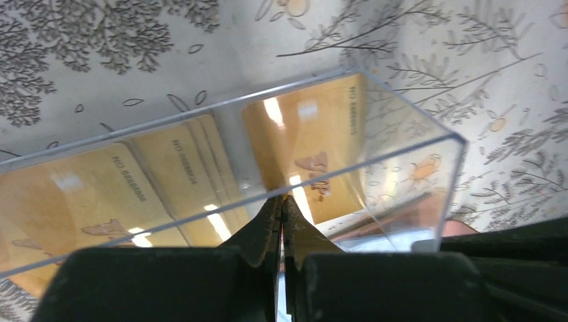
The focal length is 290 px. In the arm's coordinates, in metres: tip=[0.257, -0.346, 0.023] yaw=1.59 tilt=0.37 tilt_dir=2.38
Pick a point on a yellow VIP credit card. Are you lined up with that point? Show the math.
Yellow VIP credit card: pixel (304, 124)
Where the gripper would land: (278, 193)
Error right in the image ≈ 0.013 m
Error up in the image ≈ 0.039 m
Image right, in the arm's axes = (cos(yaw), sin(yaw)) = (cos(1.59), sin(1.59)) = (-0.019, 1.000)
Image up, in the arm's axes = (-sin(yaw), cos(yaw)) = (-1.000, -0.019)
Move = error right × image right + error up × image up = 0.013 × (-0.019, 1.000) + 0.039 × (-1.000, -0.019) = (-0.039, 0.012) m
Target = tip + move = (0.257, -0.346) + (-0.039, 0.012) = (0.218, -0.334) m
Distance to move = √((-0.039)² + 0.012²) = 0.041 m
Lined up (within 0.02 m)? 0.041 ≥ 0.02, so no
